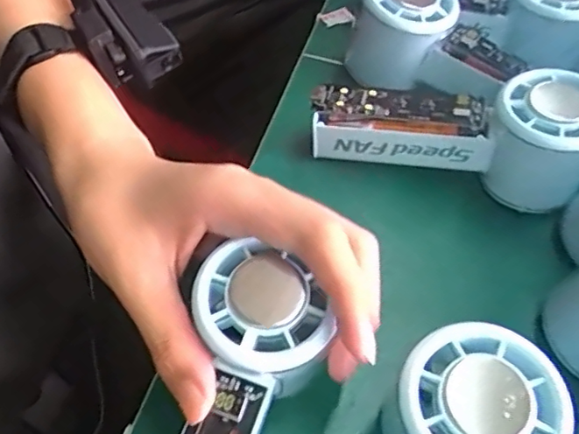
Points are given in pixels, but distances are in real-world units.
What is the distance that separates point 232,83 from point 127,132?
0.298m

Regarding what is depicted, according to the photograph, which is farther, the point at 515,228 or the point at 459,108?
the point at 515,228

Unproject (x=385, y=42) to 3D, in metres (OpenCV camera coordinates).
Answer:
(0.060, -0.109, 0.361)

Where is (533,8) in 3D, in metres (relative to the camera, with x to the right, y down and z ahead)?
(0.155, -0.133, 0.371)

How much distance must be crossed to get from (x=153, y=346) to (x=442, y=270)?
0.696ft

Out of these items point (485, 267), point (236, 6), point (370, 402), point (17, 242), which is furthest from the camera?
point (236, 6)

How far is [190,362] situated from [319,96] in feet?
0.587

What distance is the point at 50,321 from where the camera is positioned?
1.117 ft

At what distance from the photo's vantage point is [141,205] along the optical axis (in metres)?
0.242

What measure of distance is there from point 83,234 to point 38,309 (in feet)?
0.348

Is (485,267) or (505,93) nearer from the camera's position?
(505,93)

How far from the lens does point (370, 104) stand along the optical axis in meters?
0.319

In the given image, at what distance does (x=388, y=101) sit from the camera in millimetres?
320

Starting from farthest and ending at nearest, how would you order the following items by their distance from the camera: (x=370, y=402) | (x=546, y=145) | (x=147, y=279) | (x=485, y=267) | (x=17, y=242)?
(x=485, y=267)
(x=17, y=242)
(x=546, y=145)
(x=370, y=402)
(x=147, y=279)

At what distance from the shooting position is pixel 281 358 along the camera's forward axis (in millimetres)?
211

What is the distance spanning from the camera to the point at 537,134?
293 millimetres

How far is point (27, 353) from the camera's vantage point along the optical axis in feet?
1.029

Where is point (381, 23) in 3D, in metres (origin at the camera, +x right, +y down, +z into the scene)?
(0.056, -0.118, 0.350)

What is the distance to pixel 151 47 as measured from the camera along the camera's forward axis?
12.44 inches

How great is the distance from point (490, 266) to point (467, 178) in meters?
0.058

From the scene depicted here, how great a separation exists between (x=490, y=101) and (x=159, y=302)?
0.686 feet

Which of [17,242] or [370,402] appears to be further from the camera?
[17,242]

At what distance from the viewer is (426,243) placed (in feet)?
1.218
